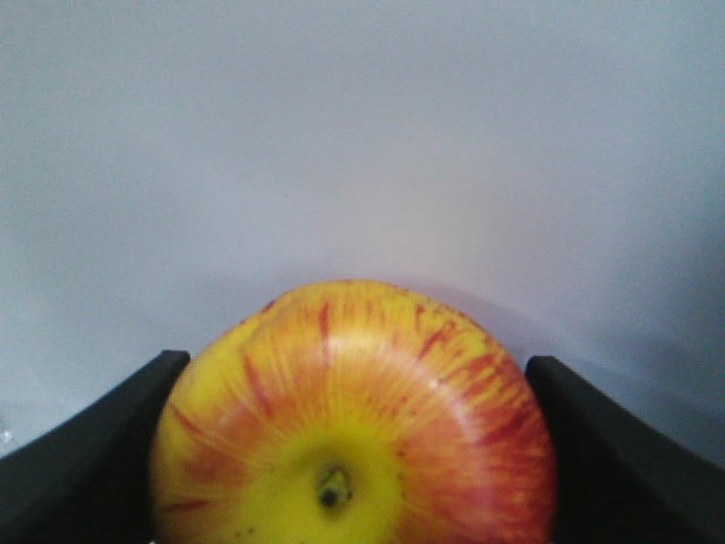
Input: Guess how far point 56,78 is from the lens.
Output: Looks like 135 millimeters.
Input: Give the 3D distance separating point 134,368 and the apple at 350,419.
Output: They're about 93 millimeters apart.
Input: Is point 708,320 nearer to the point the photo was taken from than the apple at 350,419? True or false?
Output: false
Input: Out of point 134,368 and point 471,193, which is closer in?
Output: That would be point 471,193.
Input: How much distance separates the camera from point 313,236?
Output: Somewhere near 138 millimeters.
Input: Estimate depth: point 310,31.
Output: 122 millimeters.
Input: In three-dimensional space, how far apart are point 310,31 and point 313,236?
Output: Estimated: 46 millimeters.
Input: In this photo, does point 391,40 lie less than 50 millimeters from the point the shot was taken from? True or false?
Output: false
